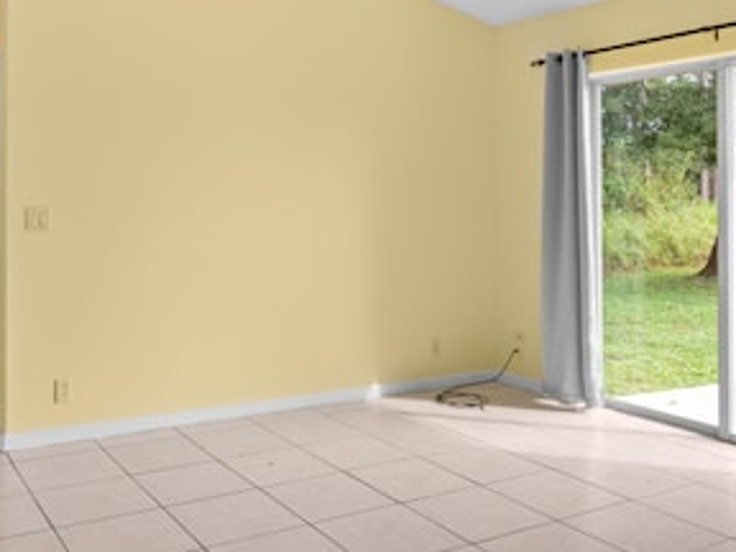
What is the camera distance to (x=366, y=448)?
4.40 metres

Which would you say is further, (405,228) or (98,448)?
(405,228)

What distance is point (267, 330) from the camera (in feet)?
16.3

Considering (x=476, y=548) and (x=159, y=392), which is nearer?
(x=476, y=548)

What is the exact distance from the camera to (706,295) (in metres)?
4.77

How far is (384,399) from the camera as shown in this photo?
542cm

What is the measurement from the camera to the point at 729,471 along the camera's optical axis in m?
4.22

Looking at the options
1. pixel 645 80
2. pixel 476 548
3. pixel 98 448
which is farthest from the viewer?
pixel 645 80

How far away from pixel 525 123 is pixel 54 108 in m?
3.08

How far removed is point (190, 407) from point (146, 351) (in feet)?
1.41

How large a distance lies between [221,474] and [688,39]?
133 inches

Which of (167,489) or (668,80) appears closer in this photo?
(167,489)

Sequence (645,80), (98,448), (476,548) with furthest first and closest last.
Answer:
(645,80) → (98,448) → (476,548)

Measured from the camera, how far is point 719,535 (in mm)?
3448

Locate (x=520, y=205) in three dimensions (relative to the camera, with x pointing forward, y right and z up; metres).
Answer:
(5.72, 1.02, 0.49)

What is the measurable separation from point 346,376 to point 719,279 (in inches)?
87.5

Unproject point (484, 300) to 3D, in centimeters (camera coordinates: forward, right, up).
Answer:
(594, 80, -15)

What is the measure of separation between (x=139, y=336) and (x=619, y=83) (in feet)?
10.7

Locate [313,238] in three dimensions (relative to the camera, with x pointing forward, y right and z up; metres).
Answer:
(5.10, -0.35, 0.24)

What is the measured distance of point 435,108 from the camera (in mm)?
5547

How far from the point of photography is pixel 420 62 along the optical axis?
5445 mm

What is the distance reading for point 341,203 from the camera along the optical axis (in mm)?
5195

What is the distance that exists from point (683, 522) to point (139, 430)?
2690 millimetres
